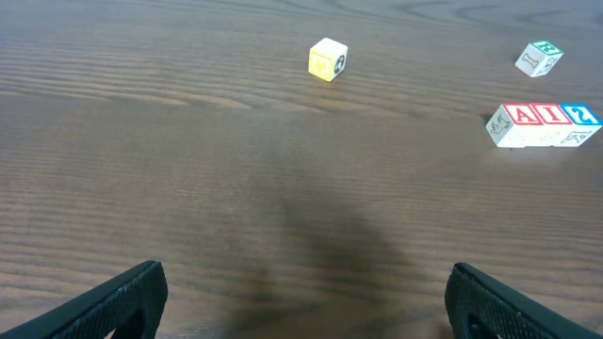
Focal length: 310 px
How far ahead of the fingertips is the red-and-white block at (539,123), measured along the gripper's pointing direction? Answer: 19.8 centimeters
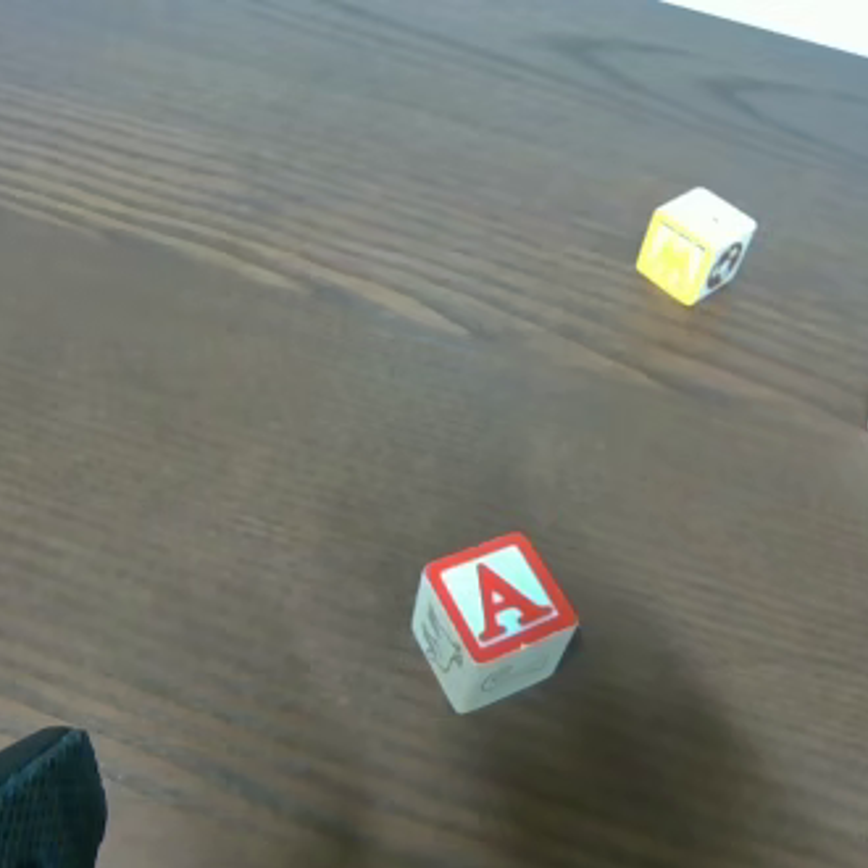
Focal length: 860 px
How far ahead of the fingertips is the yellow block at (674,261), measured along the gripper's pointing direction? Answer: 26.8 centimeters
